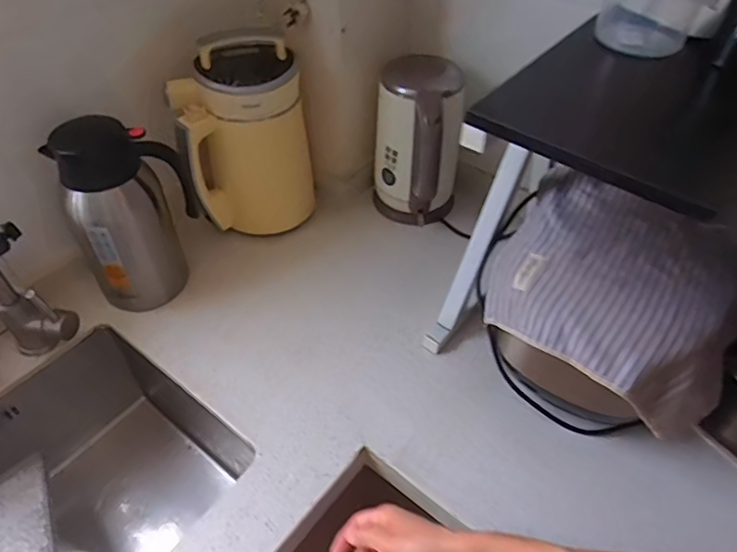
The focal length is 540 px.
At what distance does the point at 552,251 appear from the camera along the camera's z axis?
628mm

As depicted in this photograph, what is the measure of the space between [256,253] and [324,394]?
309 millimetres

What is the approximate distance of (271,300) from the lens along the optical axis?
0.882 meters

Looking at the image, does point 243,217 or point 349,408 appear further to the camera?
point 243,217

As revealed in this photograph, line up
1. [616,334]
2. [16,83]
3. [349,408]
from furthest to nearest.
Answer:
[16,83], [349,408], [616,334]

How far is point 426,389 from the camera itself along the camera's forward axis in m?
0.748

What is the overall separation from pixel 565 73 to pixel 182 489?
2.683ft

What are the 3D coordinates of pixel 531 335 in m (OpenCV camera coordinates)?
(0.180, 0.066, 0.599)

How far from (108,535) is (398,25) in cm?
96.8

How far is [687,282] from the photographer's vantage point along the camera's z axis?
591 mm

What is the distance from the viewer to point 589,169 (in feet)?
1.540

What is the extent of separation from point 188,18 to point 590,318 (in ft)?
2.407

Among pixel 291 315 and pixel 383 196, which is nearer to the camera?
pixel 291 315

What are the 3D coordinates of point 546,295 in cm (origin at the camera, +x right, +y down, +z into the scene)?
(19.6, 2.2, 59.6)

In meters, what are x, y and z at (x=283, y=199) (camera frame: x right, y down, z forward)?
(-0.147, -0.132, 0.933)

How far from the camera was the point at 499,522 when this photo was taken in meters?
0.626

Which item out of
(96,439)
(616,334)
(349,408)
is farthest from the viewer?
(96,439)

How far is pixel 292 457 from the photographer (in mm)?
674

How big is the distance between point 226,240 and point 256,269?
2.90 inches

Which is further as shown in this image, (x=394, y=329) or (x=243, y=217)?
(x=243, y=217)

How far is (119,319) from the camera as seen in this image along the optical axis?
2.675 ft

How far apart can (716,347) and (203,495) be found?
736 millimetres

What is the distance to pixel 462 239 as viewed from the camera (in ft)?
3.051
